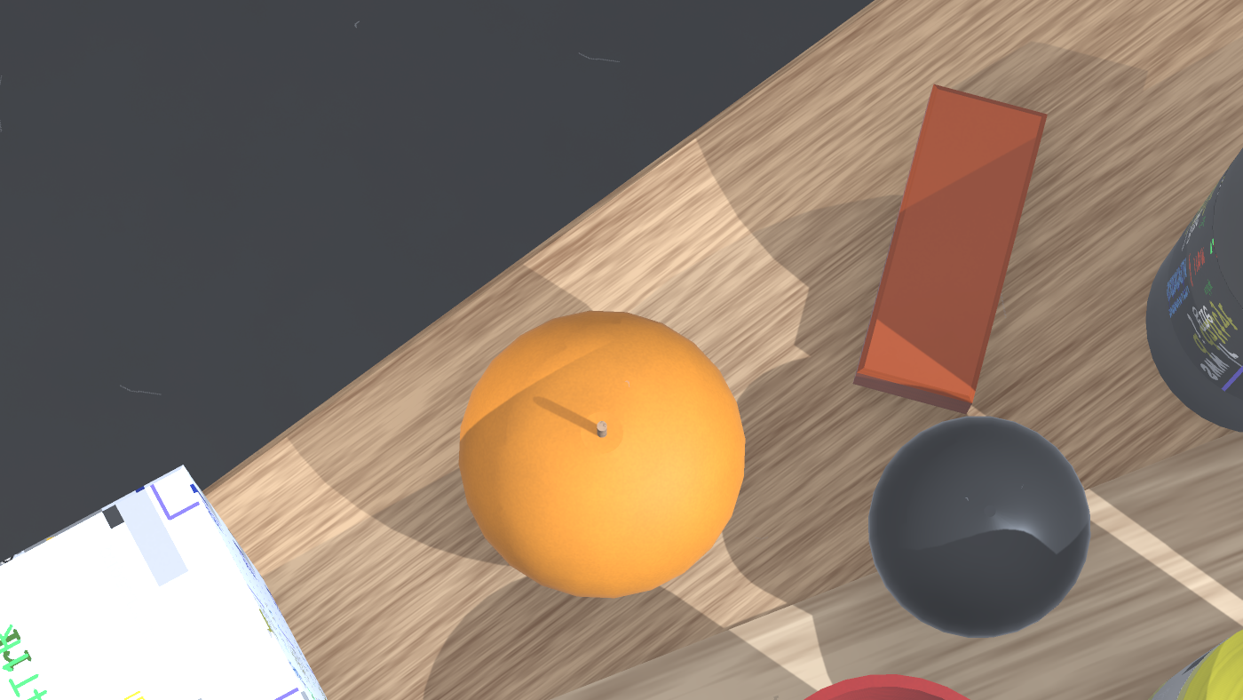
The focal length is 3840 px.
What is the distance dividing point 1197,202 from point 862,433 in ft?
0.362

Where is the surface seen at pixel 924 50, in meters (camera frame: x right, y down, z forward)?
(0.082, -0.081, 1.039)

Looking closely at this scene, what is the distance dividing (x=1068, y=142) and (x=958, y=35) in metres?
0.042

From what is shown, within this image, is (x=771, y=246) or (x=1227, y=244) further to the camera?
(x=771, y=246)

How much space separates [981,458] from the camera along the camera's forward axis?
963 millimetres

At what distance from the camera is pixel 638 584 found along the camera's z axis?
0.971 meters

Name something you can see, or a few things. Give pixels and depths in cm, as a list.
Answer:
- ball [978,527]: 95.7 cm

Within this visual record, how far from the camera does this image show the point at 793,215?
1031 millimetres

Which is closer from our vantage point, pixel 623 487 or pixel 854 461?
pixel 623 487

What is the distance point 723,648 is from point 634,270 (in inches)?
4.10

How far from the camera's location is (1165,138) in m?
1.035

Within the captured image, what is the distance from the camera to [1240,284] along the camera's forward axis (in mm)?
897

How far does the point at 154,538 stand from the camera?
0.817 meters

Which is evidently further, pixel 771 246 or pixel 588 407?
pixel 771 246

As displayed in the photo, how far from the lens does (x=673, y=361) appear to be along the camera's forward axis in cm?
96.4

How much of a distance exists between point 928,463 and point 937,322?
2.06 inches

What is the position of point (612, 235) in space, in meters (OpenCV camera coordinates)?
(-0.002, -0.031, 1.029)

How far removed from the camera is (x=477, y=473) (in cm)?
96.6
